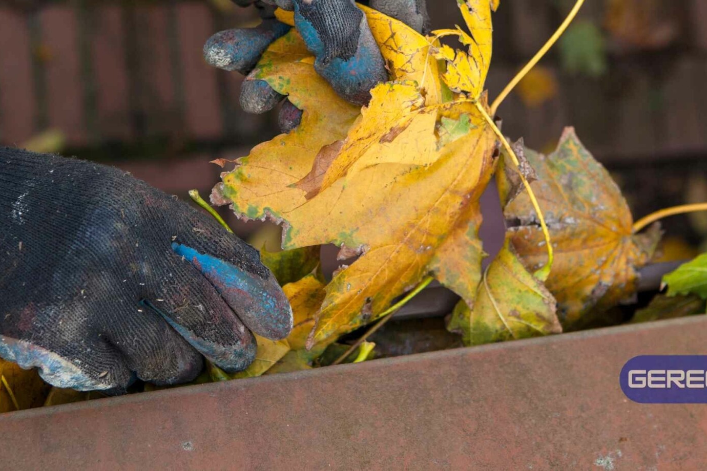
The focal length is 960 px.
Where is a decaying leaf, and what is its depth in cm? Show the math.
Position in the image: (577, 231)
Edge pixels: (537, 152), (609, 306)
Span in the image = √((609 - 537)² + (306 - 152)²) = 170 px
Actual span ≈ 8.7 cm
Depth = focal length × actual span / span in the image = 960 × 8.7 / 170 = 49.1 cm
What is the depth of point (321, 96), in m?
0.43
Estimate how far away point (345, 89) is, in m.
0.42
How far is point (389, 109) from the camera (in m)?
0.41
